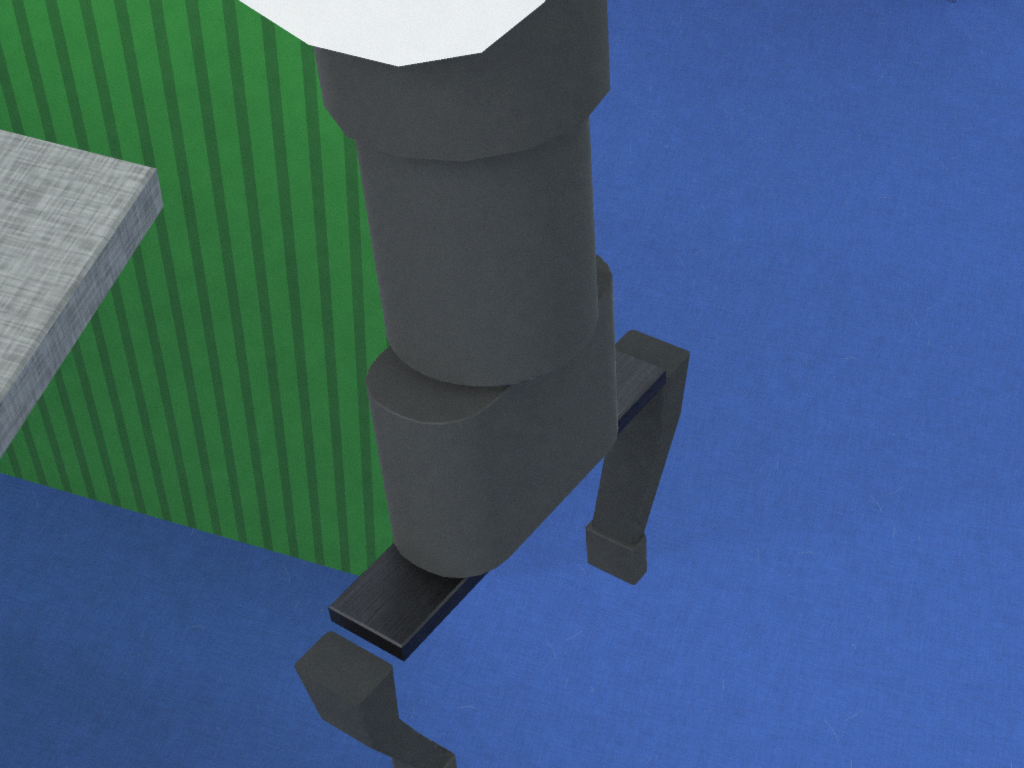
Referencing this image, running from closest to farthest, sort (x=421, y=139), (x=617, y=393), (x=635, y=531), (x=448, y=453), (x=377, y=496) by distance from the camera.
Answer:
1. (x=421, y=139)
2. (x=448, y=453)
3. (x=617, y=393)
4. (x=635, y=531)
5. (x=377, y=496)

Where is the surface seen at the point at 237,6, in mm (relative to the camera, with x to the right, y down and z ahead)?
(-195, -268, 1124)

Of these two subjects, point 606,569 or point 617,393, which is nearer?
point 617,393

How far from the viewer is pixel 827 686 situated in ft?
5.269

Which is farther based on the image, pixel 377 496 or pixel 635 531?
pixel 377 496

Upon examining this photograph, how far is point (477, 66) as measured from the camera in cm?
29.8

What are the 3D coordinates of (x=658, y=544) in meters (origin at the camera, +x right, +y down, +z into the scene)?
(0.158, 0.173, 1.707)

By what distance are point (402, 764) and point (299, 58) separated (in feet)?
2.633

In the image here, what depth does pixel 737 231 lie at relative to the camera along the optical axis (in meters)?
2.016

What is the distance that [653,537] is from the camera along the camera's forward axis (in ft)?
5.620

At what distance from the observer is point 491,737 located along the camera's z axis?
61.22 inches

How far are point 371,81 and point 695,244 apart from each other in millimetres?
1717

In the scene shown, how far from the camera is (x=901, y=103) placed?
86.15 inches

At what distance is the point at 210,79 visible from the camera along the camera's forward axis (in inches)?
46.71

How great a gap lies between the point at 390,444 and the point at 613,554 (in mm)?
135

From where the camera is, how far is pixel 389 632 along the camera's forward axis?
14.80 inches

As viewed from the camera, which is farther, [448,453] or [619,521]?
[619,521]

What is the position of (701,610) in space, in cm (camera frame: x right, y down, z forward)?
(19.8, 23.7, 165.7)

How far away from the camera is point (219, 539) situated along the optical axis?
5.540 feet

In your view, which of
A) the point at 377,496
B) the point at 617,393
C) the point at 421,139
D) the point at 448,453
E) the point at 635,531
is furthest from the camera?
the point at 377,496

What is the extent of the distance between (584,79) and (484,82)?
23 mm

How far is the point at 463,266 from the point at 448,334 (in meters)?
0.020
